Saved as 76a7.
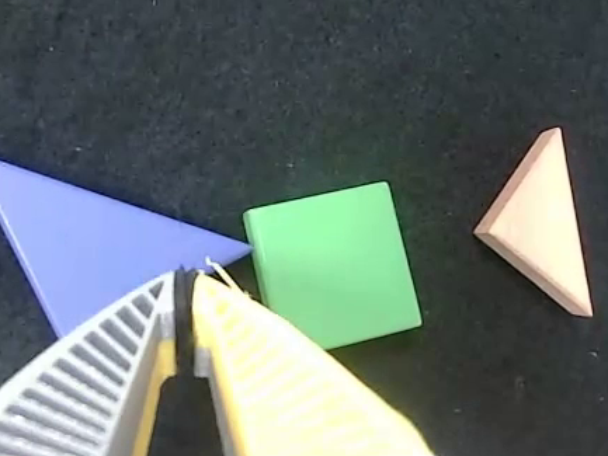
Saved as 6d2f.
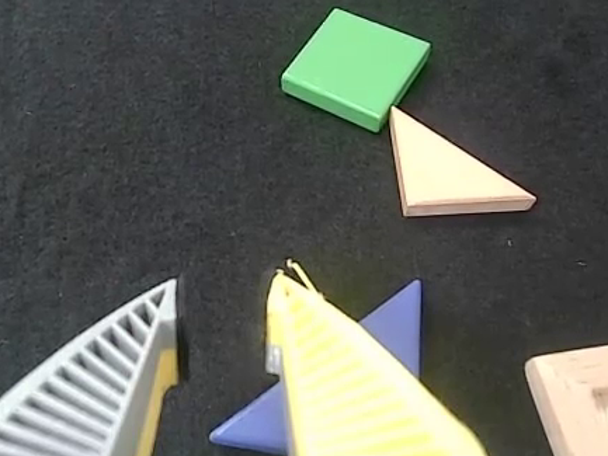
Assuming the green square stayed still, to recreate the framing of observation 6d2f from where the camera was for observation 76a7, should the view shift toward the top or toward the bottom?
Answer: toward the bottom
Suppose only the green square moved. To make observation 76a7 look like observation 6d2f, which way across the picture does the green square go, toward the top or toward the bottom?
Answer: toward the top
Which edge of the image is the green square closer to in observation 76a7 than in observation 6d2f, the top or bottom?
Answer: bottom
